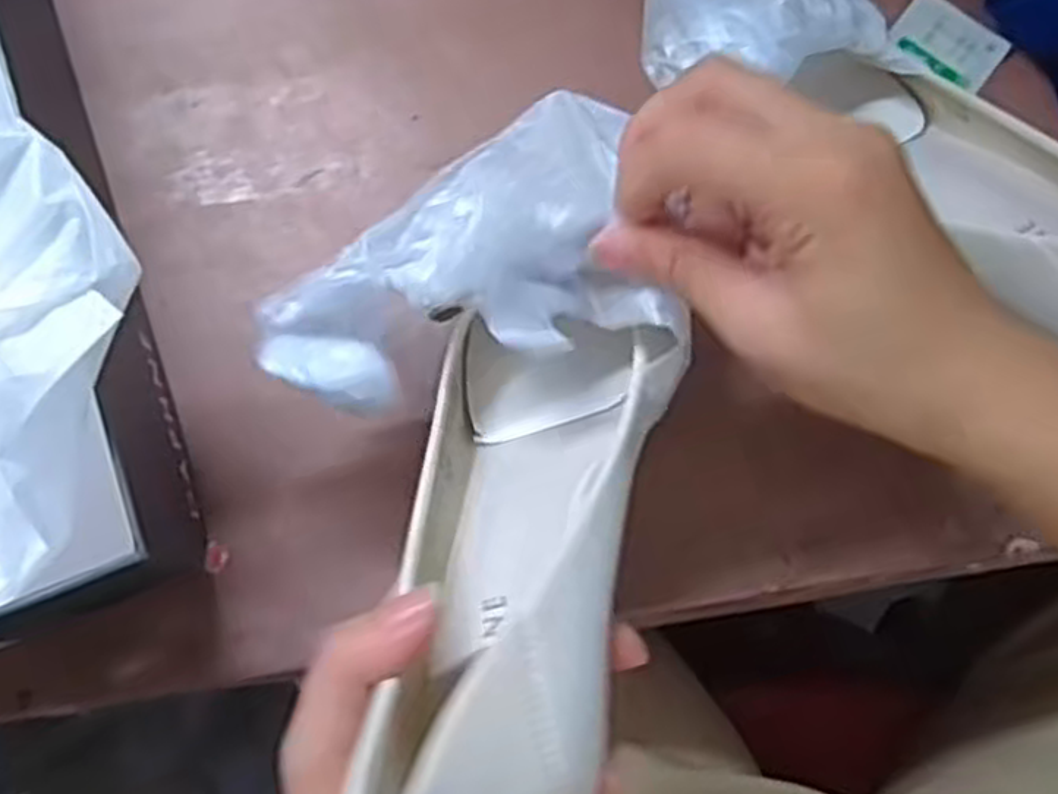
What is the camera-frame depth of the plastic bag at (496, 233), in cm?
33.6
